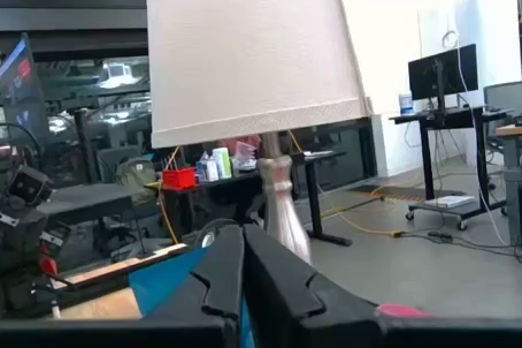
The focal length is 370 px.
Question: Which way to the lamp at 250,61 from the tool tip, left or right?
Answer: right

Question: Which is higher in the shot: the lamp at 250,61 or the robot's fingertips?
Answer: the lamp at 250,61

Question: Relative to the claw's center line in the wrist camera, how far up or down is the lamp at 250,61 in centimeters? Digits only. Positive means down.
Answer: -3.6

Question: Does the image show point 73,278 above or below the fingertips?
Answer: below

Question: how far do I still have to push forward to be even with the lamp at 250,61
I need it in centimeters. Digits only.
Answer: 21.4

